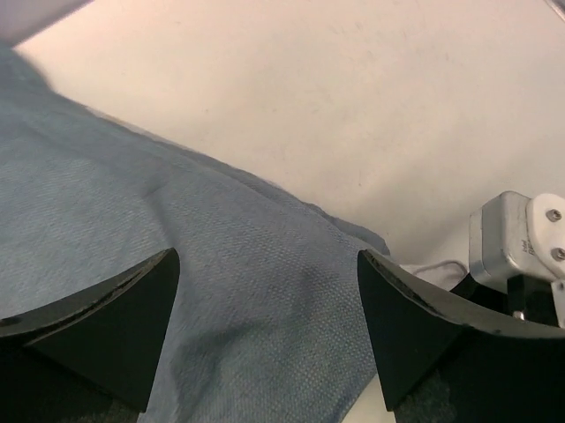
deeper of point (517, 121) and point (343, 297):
point (517, 121)
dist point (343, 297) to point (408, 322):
153 mm
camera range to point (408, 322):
92 mm
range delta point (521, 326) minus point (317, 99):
-382 mm
